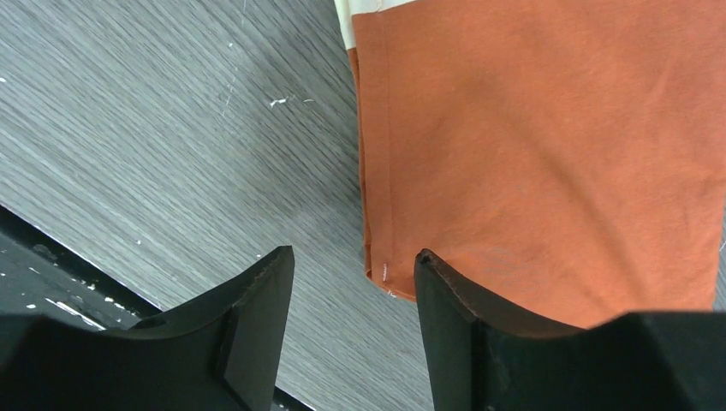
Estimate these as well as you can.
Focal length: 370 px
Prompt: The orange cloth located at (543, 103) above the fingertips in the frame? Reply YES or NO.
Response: YES

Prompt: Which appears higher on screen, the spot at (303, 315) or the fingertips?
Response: the fingertips

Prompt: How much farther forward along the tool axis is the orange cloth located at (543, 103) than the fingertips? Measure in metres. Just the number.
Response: 0.048

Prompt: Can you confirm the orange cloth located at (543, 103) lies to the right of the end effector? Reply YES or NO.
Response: YES

